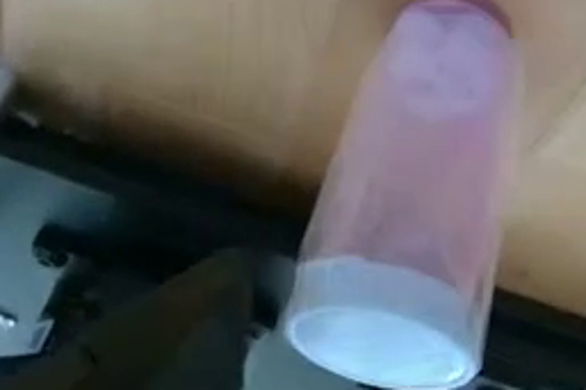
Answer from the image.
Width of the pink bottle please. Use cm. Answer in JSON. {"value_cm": 2.5}
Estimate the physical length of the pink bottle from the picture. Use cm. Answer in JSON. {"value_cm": 6.4}
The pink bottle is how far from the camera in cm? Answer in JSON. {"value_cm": 10.1}
